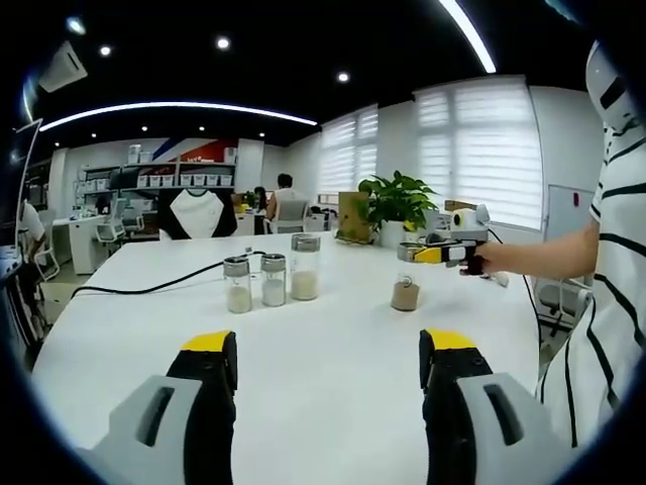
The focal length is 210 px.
Q: what depth is point (339, 335) at
A: Approx. 0.29 m.
Q: what is distance between point (503, 160) and the potted plant near (400, 207)
A: Approx. 1.86 m.
Q: How far is the potted plant near (400, 207) from where the picture was taken?
A: Approx. 0.88 m.
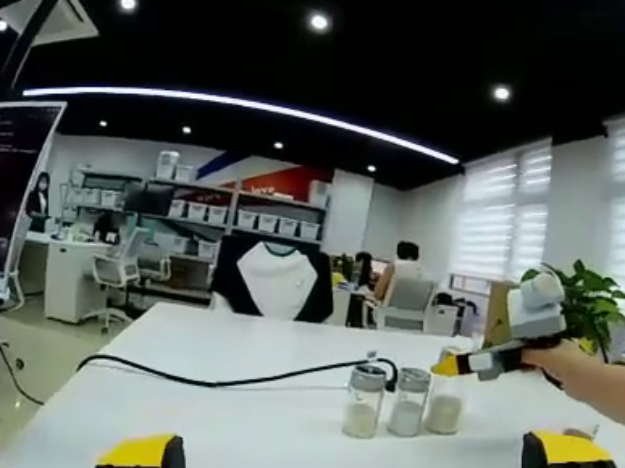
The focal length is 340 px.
Q: what depth is point (465, 289) at
A: Approx. 3.84 m.
Q: what is distance between point (360, 215) and point (488, 84)
A: Approx. 3.19 m.
Q: How far is point (499, 349) from where the picture was taken?
A: Approx. 0.34 m.
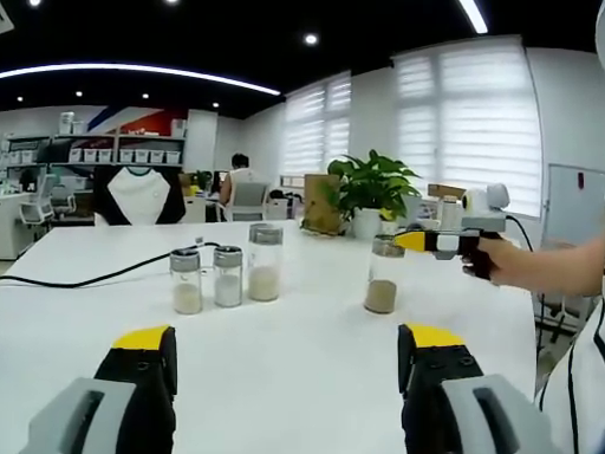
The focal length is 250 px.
Q: what depth is the leafy potted plant near (372, 189) at
A: Approx. 0.89 m.
Q: what is distance between the wide white table near (293, 352) and the leafy potted plant near (372, 189)
A: Approx. 0.74 m.
Q: How far is point (303, 264) from where the picture was taken?
A: Approx. 0.61 m.
